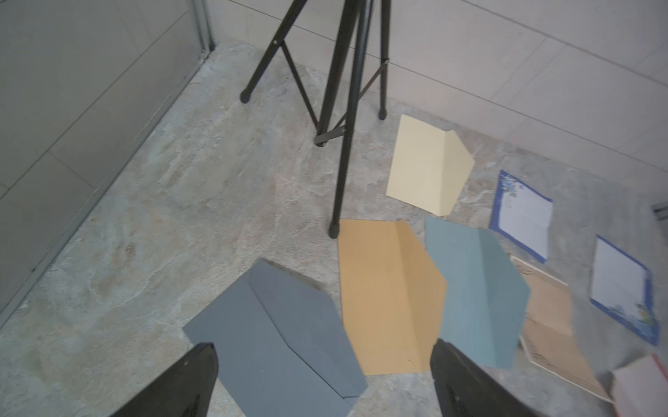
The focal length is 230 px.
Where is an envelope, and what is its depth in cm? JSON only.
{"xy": [288, 367], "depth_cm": 29.7}
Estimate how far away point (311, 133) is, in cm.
45.1
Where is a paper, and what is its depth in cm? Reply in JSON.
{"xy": [432, 161], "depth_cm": 48.6}
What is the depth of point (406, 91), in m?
0.530
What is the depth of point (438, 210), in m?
0.440
